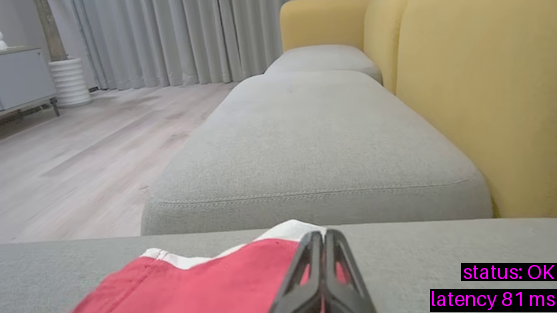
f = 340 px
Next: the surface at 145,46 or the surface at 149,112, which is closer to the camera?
the surface at 149,112
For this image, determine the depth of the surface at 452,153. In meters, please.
0.56 metres
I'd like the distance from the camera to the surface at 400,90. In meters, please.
1.31 metres
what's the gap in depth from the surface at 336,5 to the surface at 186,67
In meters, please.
1.13 metres
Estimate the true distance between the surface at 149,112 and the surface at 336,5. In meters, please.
1.53 metres
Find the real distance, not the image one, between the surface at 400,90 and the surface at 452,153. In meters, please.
0.81 metres
